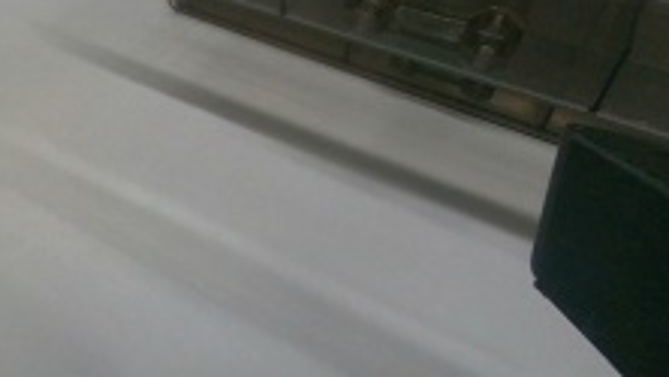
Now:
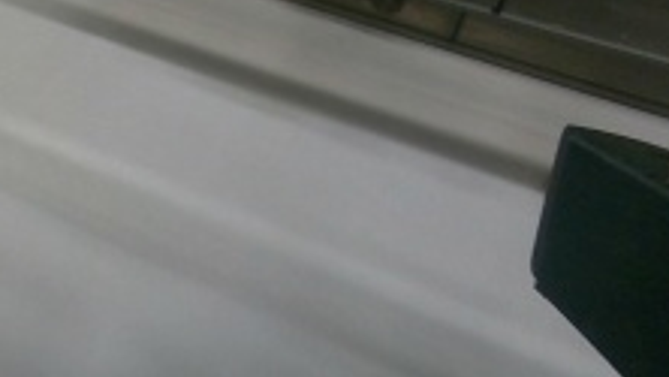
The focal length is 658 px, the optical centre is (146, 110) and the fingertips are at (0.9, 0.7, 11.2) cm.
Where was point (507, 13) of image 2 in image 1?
[603, 113]
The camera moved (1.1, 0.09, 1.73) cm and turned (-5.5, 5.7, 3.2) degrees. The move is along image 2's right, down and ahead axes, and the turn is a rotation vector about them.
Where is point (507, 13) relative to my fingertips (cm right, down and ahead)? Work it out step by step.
Same point in image 1: (603, 113)
Lens distortion: small
Corrected for the turn = (603, 113) rotated by (5.5, -5.7, -3.2) degrees = (512, 29)
Parallax in y = 29 - 13 = 16 px
Pixels from centre = 29 - 110 = -81 px
Depth = (focal length * move down - pixels from centre * move ahead) / parallax = (658 * 0.09 - (-81) * 1.73) / 16 = (59.22 - (-140.13)) / 16 = 199.35 / 16 = 12.5 cm
Right of the camera = (x - centre x) * depth / focal length = (507 - 146) * 12.5 / 658 = 6.9 cm
Down from the camera = (y - centre y) * depth / focal length = (13 - 110) * 12.5 / 658 = -1.8 cm
Offset = (right, down, depth) - fingertips = (6.9, -1.8, 12.5) - (0.9, 0.7, 11.2) = (6.0, -2.5, 1.3) cm
Is that point where the fingertips would close? no
